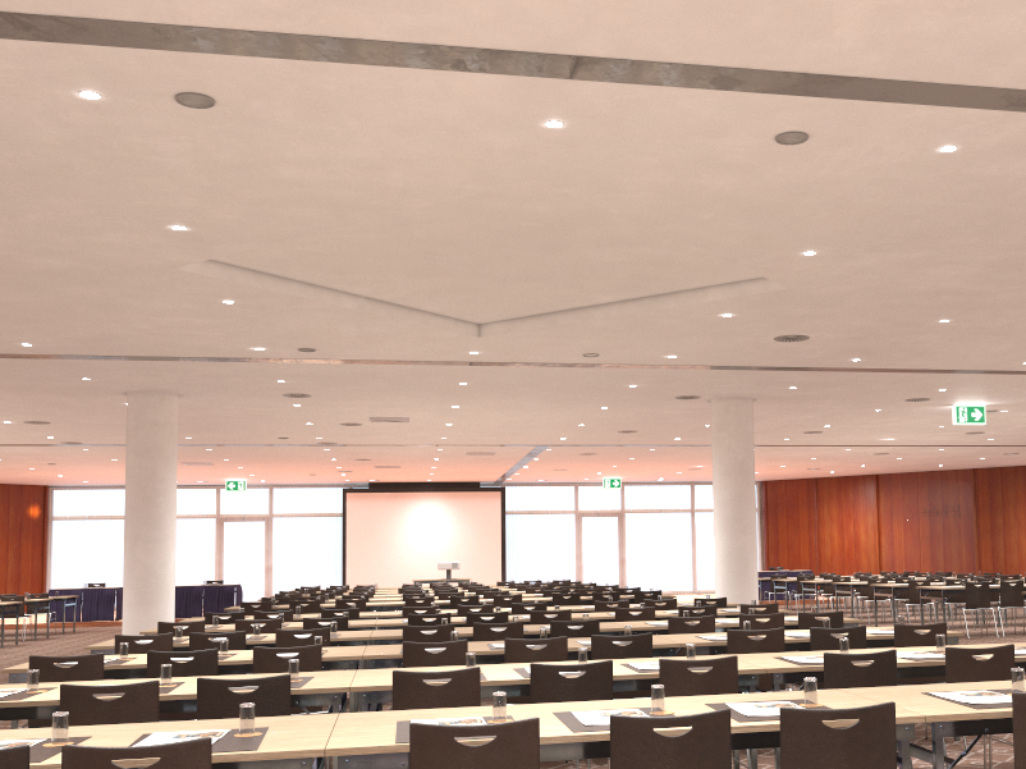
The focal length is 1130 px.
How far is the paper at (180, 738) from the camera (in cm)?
423.2
